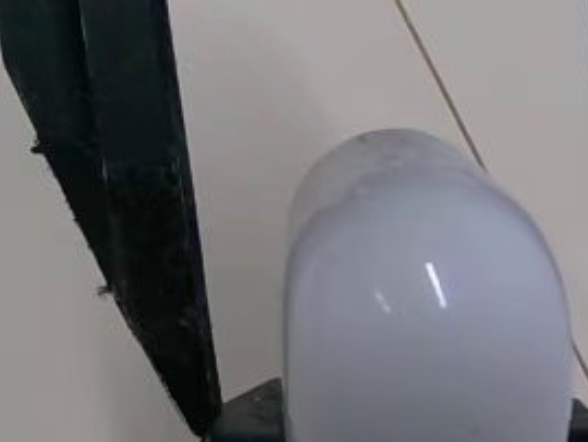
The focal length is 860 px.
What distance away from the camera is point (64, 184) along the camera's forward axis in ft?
0.273

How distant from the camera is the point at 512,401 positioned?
0.059 metres

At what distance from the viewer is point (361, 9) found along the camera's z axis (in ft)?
1.275

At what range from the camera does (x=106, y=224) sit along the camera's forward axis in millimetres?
83

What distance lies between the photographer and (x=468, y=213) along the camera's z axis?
0.064m

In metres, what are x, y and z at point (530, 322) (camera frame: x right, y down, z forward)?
(0.017, 0.007, 0.060)

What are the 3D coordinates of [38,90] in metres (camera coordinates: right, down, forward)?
(-0.024, -0.012, 0.082)

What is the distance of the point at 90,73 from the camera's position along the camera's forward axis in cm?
8.1

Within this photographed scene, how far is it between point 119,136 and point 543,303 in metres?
0.042

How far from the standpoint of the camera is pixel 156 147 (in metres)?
0.082

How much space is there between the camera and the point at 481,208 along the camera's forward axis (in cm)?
6.5

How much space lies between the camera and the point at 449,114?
344 millimetres

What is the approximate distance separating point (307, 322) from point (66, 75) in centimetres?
3.6

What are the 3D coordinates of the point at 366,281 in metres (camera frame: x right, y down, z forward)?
(0.005, 0.004, 0.061)

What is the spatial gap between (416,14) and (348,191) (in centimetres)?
34.8
